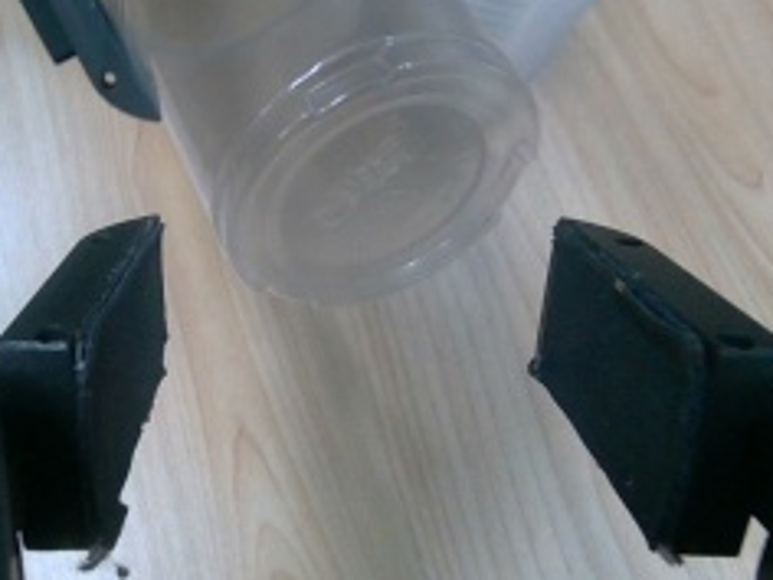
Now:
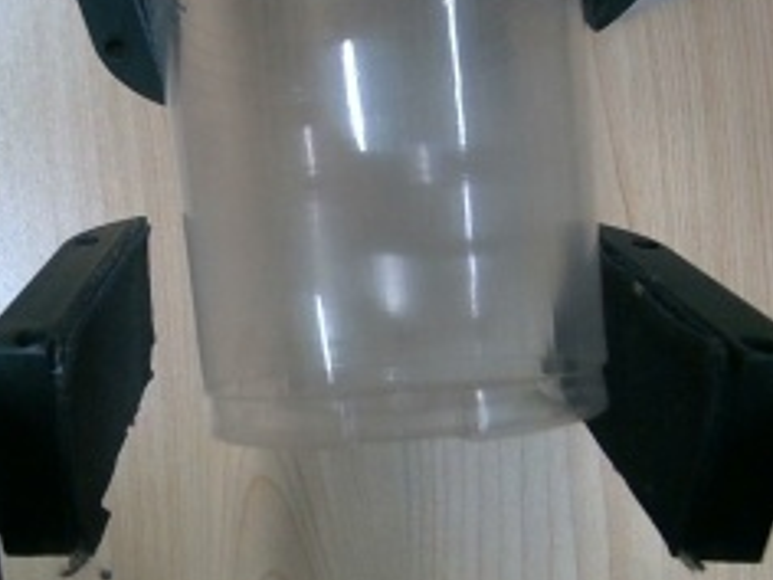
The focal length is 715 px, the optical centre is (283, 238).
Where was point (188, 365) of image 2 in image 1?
[193, 476]
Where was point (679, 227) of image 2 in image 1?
hidden
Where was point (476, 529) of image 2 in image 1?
out of view
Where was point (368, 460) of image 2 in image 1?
[375, 538]
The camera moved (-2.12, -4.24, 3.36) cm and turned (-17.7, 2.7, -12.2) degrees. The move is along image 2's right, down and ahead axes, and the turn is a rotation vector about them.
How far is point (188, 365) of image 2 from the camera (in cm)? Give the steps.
Match in image 1: (193, 476)
Lens distortion: small
Corrected for the turn = (193, 476) rotated by (17.7, -2.7, 12.2) degrees = (140, 223)
Shift in y = 223 - 365 = -142 px
Pixels from centre = 223 - 238 = -15 px
Depth = (focal length · move down - pixels from centre · move ahead) / shift = (715 · (-4.24) - (-15) · 3.36) / (-142) = (-3031.6 - (-50.4)) / (-142) = -2981.2 / (-142) = 21.0 cm
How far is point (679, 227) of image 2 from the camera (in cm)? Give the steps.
Match in image 1: hidden, so can't triangulate
Estimated depth ≈ 23.3 cm
